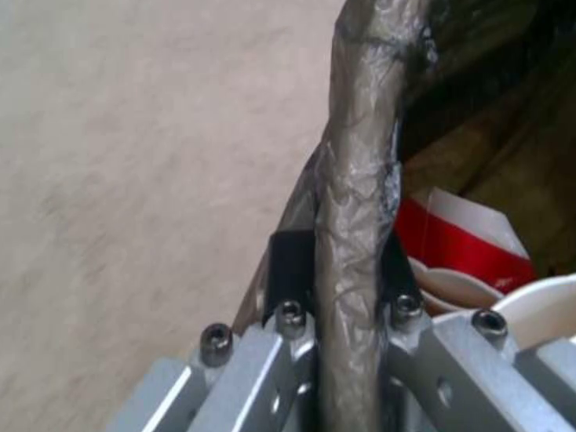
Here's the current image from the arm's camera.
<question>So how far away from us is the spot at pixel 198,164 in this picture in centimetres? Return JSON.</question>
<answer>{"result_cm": 58.2}</answer>
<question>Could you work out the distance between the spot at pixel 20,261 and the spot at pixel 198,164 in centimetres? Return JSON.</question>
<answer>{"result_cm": 24.5}</answer>
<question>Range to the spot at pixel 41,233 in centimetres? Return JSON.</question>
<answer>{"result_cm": 49.3}</answer>
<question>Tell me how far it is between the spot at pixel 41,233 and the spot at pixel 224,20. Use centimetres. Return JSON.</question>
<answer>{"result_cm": 48.6}</answer>
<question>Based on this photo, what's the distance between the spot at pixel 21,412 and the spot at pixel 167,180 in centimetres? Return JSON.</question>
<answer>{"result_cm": 27.0}</answer>
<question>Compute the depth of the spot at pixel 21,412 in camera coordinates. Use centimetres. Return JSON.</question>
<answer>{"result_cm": 38.8}</answer>
